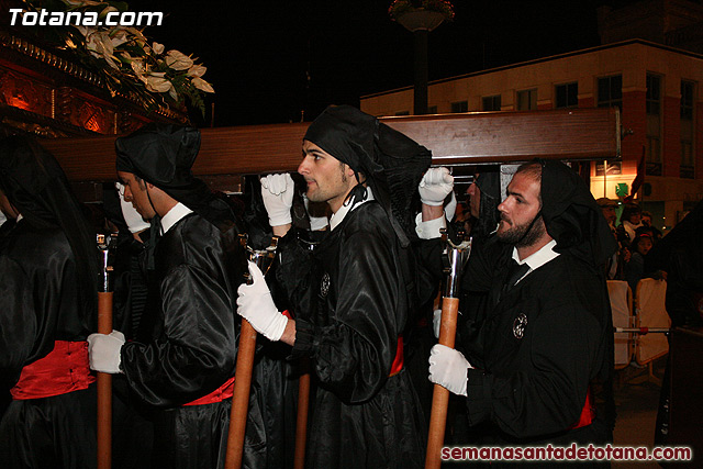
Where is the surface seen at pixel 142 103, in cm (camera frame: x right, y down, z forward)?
(-141, -88, 376)

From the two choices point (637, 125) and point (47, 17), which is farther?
point (637, 125)

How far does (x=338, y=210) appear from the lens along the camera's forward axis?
2.40 metres

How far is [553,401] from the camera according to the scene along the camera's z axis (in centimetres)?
201

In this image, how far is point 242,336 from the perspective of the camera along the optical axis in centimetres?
217

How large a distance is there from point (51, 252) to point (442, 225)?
1864mm

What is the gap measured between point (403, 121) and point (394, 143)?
0.23 metres

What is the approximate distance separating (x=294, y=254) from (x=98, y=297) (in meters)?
0.94

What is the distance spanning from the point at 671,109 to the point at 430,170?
809 inches

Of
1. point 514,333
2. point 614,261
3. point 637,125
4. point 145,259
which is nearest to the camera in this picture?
point 514,333

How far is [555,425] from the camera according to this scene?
204 centimetres

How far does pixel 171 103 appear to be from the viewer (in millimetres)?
3881

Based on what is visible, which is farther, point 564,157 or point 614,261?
point 614,261

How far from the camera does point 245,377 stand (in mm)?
2150

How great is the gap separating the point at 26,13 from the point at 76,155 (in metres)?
0.79

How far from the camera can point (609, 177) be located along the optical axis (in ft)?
61.5

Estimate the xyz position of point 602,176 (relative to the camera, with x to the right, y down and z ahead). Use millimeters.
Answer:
(8528, -1978, 19016)

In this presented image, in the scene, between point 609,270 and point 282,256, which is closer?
point 282,256

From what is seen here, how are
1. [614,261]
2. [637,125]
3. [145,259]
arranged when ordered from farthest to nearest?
[637,125], [614,261], [145,259]

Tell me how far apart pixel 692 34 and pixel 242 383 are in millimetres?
23830

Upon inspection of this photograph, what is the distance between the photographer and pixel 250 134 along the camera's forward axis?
2510mm

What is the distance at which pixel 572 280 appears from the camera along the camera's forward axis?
7.23ft

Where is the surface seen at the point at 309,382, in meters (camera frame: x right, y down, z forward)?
(-0.22, 0.77, 2.89)
